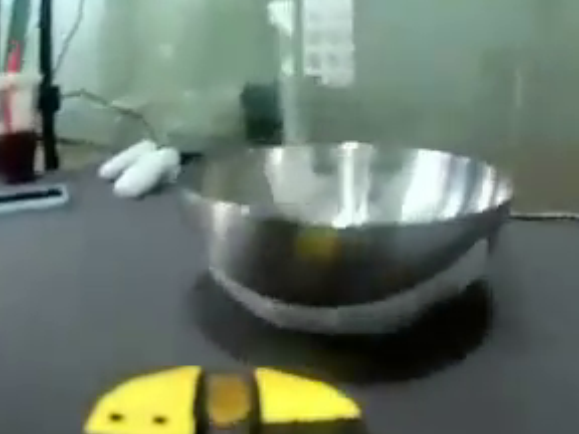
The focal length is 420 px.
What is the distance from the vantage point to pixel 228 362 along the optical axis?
215 mm

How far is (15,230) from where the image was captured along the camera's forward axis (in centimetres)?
38.3

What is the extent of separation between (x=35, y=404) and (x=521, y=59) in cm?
60.6

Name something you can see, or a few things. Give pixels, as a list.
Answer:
- bowl [346, 224]
- small orange candy [226, 396]

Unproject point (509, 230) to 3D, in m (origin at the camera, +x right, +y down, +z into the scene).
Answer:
(0.234, 0.018, 0.404)

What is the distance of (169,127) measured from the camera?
38.97 inches

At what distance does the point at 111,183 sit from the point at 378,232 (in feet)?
1.817

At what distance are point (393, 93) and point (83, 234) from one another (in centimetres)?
47.7

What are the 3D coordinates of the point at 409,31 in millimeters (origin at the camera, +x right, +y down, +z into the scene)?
(184, -267, 564)

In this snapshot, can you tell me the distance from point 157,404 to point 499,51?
574mm

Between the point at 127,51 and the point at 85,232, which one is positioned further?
the point at 127,51

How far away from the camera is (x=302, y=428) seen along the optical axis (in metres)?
0.081

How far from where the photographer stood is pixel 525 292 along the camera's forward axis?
28.1cm

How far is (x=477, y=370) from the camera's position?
0.670ft

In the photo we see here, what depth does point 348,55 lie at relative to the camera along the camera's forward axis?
642 millimetres

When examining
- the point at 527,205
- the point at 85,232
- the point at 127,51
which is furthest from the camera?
the point at 127,51

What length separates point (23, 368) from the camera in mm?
184

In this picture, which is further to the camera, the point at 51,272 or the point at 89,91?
the point at 89,91
